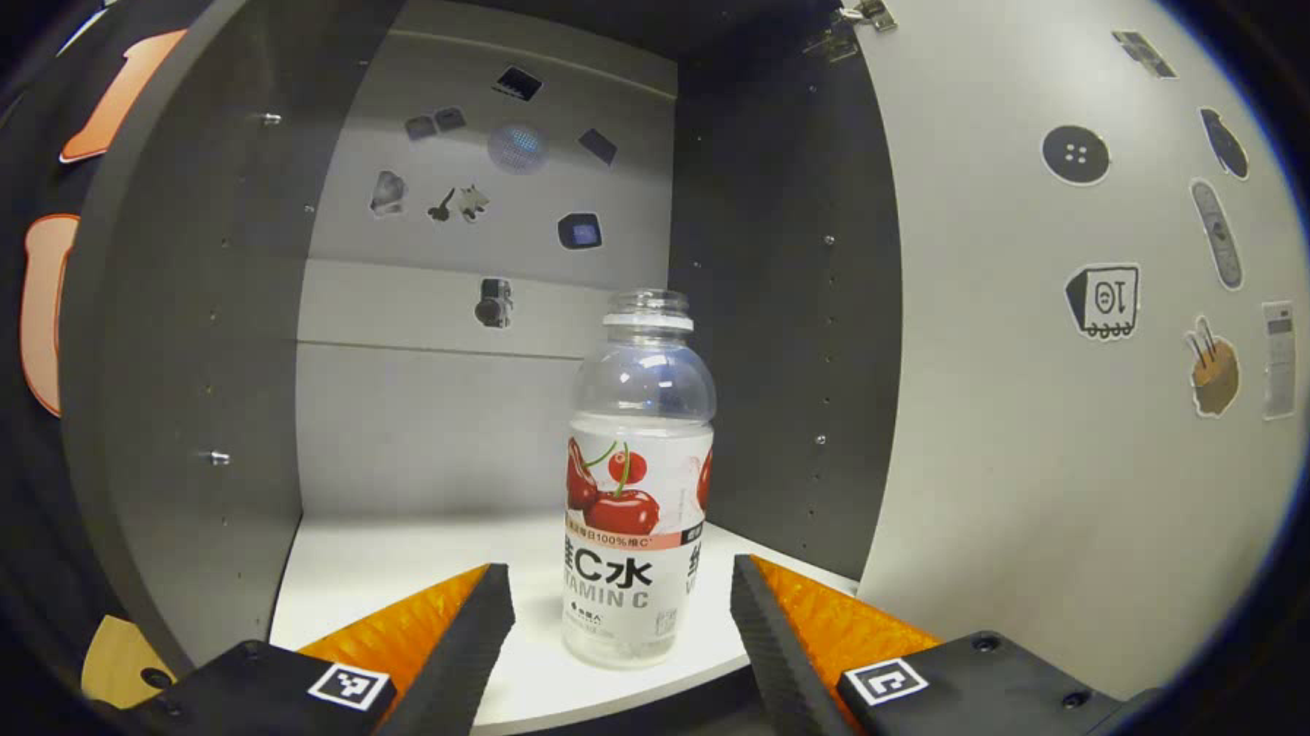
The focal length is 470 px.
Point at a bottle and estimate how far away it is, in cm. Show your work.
Position in the image: (641, 384)
Edge pixels: (568, 473), (707, 484)
Apparent size = sqrt((707 - 568)**2 + (484 - 473)**2) = 139 px
Actual size ~ 5.7 cm
Distance from the camera = focal length * actual size / apparent size = 470 * 5.7 / 139 = 19.3 cm
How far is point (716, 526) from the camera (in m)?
0.408
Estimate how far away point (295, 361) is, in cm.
31.7
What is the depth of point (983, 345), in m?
0.210
